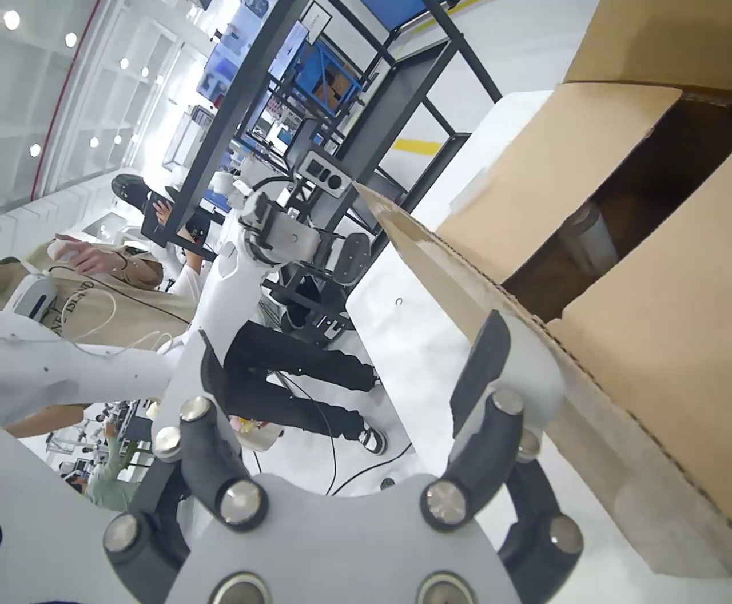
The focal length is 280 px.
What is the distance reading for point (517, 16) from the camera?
1625mm

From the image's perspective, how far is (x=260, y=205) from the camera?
25.6cm

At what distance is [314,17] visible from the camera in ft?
8.314

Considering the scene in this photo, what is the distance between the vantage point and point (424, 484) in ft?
0.201

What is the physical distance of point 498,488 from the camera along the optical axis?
0.206 feet

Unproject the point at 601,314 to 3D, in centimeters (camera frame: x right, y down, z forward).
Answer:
(14.4, 1.0, 16.1)

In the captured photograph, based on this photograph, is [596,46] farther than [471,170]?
No

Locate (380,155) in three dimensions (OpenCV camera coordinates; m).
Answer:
(0.046, -0.353, 0.685)

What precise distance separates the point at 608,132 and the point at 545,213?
0.253ft

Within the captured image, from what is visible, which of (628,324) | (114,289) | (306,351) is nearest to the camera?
(628,324)

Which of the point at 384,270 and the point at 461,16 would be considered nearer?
the point at 384,270

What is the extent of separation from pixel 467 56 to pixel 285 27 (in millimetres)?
428

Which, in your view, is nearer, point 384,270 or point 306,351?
point 384,270

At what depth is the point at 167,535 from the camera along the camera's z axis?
0.060 m

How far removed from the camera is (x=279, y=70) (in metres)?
2.630

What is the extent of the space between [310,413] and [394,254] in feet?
2.313

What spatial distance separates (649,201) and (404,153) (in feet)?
6.443

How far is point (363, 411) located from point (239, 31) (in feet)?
12.244

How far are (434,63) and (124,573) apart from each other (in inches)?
34.07

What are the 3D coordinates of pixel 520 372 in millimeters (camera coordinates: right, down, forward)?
(45, 22, 78)

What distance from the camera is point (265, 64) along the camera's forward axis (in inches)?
25.65

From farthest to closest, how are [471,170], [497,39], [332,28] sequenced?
[332,28], [497,39], [471,170]

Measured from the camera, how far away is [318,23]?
2.569 m
